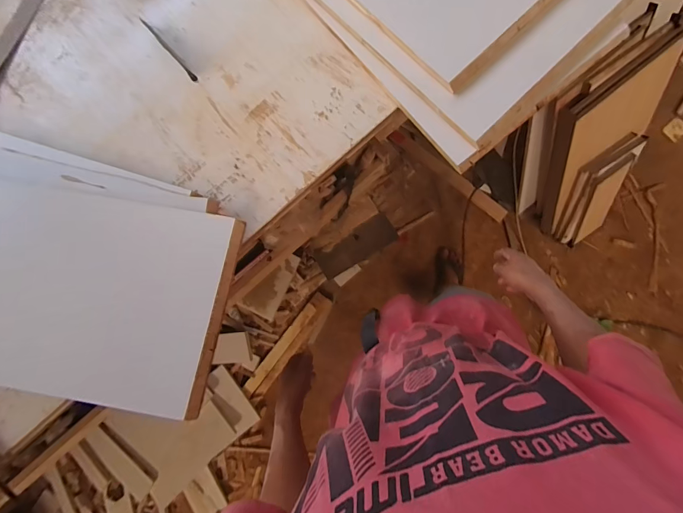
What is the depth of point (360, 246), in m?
1.347
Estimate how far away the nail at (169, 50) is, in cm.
64.9
